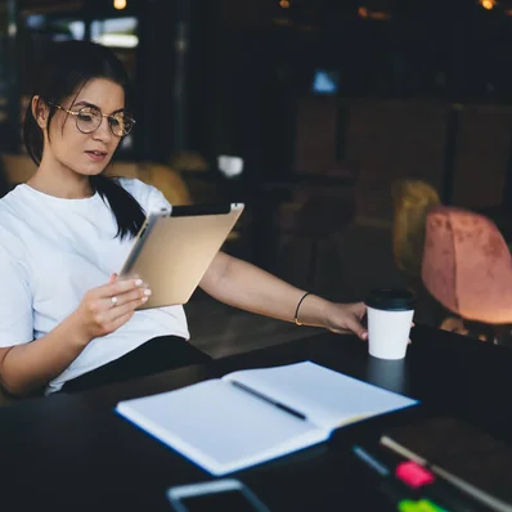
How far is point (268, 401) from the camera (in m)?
1.197
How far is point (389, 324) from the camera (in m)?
1.418
